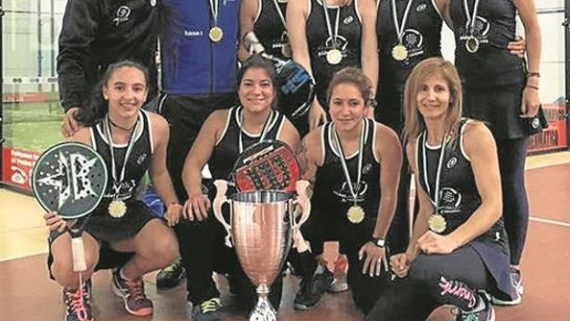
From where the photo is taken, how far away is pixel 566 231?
4.38m

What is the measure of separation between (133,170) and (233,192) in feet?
1.29

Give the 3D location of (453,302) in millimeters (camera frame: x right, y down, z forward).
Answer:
(523, 439, 2432)

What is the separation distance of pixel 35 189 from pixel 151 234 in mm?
476

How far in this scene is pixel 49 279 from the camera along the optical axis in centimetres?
349

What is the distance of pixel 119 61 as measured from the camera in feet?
10.2

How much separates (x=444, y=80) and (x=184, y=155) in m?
1.16

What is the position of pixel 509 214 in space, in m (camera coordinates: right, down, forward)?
(0.87, 0.21, 3.04)

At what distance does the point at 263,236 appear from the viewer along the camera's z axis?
245cm

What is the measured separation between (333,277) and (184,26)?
3.96 ft

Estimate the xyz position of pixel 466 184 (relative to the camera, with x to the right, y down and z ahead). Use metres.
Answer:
(0.60, 0.08, 2.55)

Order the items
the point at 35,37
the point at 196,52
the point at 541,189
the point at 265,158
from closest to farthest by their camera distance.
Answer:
the point at 265,158, the point at 196,52, the point at 541,189, the point at 35,37

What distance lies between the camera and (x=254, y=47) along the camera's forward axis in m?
3.11

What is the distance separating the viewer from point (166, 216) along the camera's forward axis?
114 inches

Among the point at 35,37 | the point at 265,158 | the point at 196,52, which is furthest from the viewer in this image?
the point at 35,37

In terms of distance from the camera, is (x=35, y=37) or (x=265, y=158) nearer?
(x=265, y=158)

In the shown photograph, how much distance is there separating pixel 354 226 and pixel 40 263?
1700mm

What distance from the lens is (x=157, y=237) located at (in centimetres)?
287

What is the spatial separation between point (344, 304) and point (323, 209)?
401 mm

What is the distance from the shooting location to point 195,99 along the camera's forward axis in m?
3.11

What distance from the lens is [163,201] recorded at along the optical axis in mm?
2988

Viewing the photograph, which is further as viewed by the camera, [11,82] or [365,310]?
[11,82]

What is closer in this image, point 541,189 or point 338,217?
point 338,217
